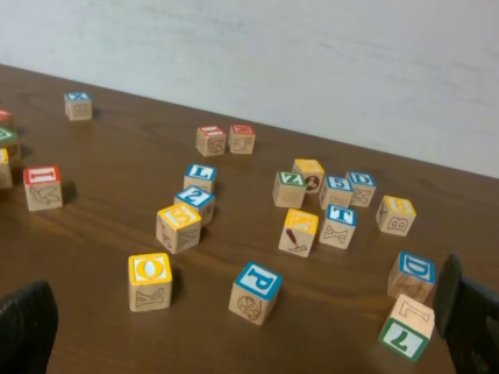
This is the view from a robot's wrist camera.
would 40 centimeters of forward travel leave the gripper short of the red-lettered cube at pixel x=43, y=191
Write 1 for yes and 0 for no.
0
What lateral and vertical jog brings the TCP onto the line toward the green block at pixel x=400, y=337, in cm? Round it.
Approximately 12 centimeters to the right and 16 centimeters down.
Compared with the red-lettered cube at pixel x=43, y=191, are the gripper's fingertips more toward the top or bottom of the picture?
The gripper's fingertips are closer to the bottom edge than the red-lettered cube at pixel x=43, y=191.
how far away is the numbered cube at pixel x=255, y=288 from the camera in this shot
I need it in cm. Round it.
28 centimeters or so.
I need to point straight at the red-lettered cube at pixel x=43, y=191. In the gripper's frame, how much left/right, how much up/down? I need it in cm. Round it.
To center the red-lettered cube at pixel x=43, y=191 on the tool axis, the gripper moves 19 centimeters to the left and 9 centimeters down.
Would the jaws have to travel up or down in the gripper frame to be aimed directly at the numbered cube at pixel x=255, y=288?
To aim directly at the numbered cube at pixel x=255, y=288, the end effector must shift, in its own frame, down.
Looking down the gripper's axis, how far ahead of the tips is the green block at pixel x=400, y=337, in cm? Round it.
The green block at pixel x=400, y=337 is 14 centimeters ahead.
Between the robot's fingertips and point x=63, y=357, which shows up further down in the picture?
Point x=63, y=357 is further down in the picture.
